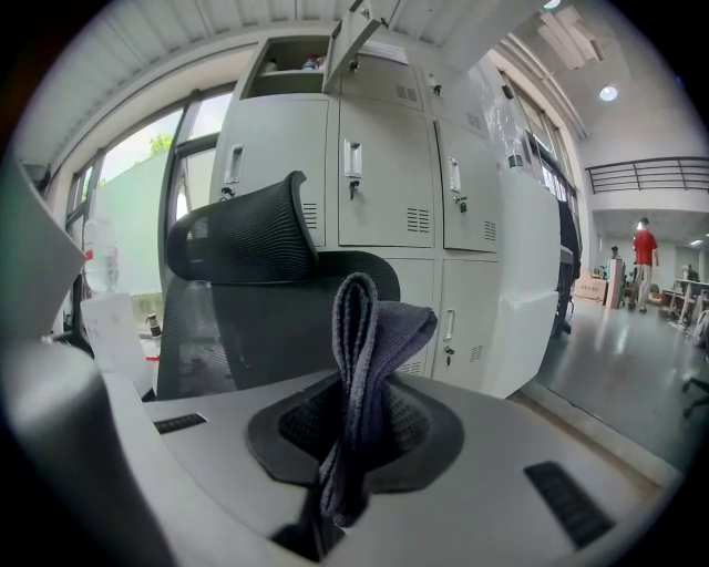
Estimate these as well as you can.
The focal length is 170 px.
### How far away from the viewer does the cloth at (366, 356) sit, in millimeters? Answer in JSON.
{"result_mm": 86}

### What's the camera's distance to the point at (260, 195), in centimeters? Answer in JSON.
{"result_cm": 21.1}

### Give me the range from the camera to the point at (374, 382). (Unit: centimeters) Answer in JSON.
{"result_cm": 8.6}

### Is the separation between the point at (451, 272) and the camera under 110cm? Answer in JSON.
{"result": true}

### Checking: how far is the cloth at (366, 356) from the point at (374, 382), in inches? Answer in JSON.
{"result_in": 0.7}

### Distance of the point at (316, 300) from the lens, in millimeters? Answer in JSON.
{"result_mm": 221}

